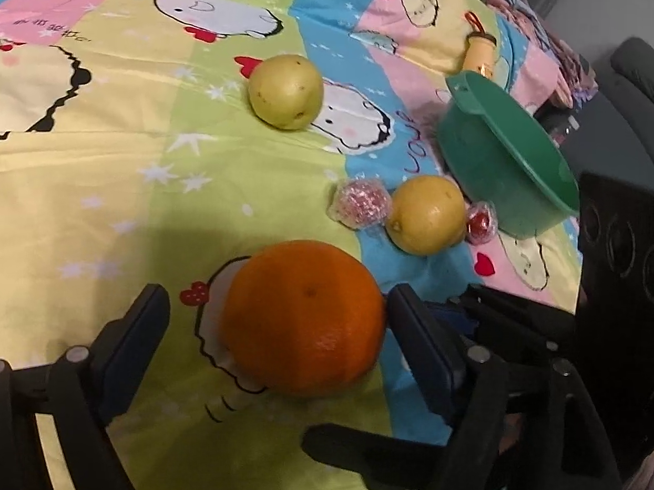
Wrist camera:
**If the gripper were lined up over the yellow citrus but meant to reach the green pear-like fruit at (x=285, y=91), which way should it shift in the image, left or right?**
left

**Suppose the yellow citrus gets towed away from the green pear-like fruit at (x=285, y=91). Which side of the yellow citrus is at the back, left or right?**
left

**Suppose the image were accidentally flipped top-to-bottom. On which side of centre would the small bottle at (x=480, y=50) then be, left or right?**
right

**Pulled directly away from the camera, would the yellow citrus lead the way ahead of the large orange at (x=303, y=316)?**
yes

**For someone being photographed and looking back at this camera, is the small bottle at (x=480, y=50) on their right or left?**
left

